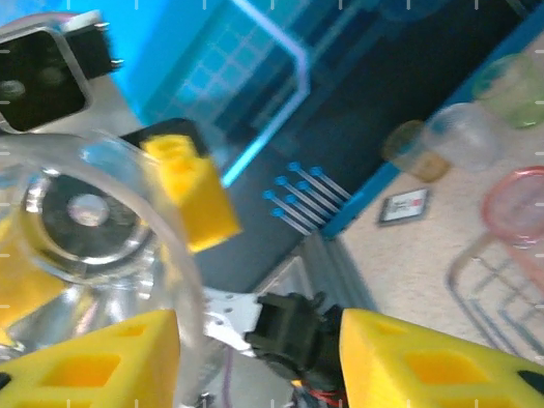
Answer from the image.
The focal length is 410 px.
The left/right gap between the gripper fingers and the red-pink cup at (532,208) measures 0.18 metres right.
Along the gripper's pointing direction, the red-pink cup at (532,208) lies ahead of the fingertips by 0.17 metres.
